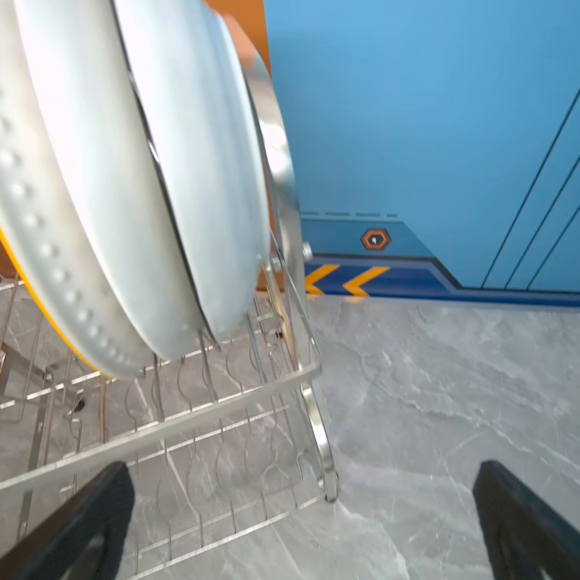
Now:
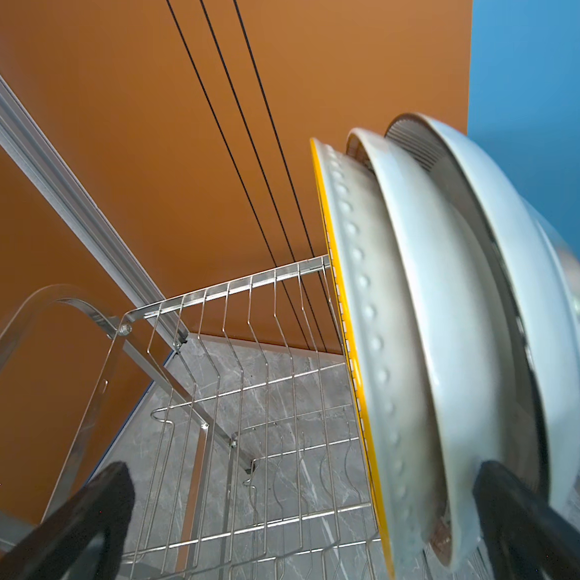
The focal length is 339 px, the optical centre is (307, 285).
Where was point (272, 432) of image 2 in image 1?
hidden
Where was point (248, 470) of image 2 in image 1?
[76, 408]
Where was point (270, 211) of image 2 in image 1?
hidden
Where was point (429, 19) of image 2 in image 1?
out of view
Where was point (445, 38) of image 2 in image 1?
out of view
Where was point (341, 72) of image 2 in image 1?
out of view
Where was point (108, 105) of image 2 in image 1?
out of view
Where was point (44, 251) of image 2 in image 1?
out of view
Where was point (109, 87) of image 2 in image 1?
out of view
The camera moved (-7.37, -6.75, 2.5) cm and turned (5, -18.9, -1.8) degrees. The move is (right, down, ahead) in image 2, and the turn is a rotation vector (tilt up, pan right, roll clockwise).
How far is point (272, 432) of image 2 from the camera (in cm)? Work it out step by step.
In image 1: hidden, so can't triangulate
Estimated depth ≈ 56.9 cm
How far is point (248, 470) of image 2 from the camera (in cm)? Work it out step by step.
In image 1: (76, 408)
Lens distortion: small, but non-square pixels can throw off triangulation
Estimated depth ≈ 53.5 cm
